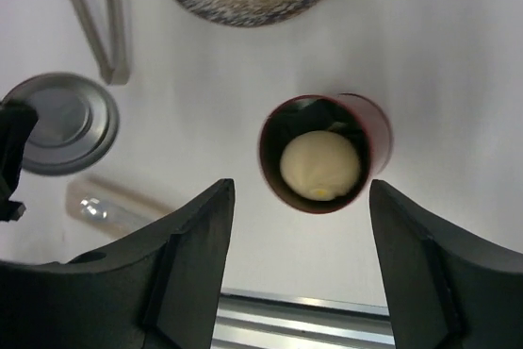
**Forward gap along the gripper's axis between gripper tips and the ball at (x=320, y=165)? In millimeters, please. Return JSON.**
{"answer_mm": 72}

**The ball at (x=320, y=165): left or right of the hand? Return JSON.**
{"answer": "right"}

